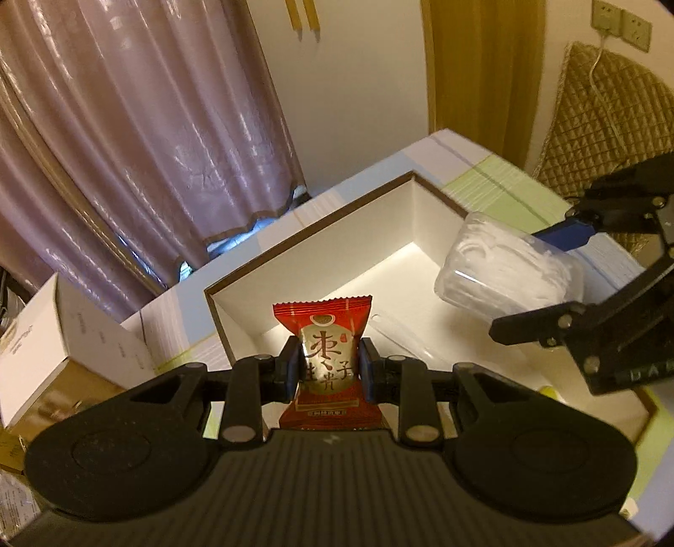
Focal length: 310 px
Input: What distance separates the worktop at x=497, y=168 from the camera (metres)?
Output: That's 0.458 metres.
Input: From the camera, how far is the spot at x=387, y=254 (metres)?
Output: The spot at x=387, y=254 sits about 0.386 metres away.
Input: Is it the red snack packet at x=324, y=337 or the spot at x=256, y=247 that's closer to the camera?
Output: Going with the red snack packet at x=324, y=337.
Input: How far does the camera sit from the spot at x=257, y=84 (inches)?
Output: About 41.9 inches.
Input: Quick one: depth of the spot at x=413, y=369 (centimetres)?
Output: 8.9 centimetres.
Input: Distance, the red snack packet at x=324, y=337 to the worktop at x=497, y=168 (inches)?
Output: It comes to 18.7 inches.
